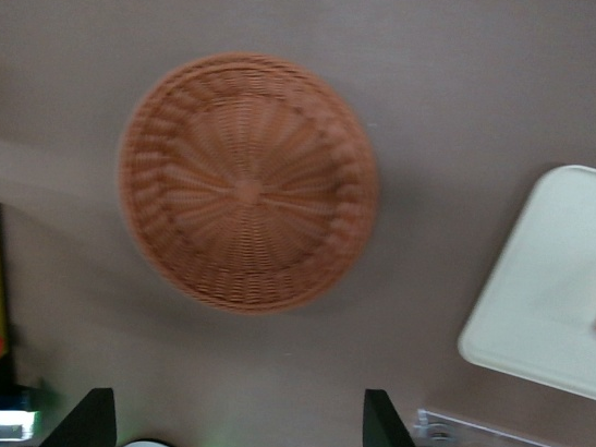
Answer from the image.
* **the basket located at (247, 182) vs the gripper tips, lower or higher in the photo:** higher
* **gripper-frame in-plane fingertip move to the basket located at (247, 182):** 0.7 in left / 3.4 in up
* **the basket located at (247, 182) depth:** 20.1 in
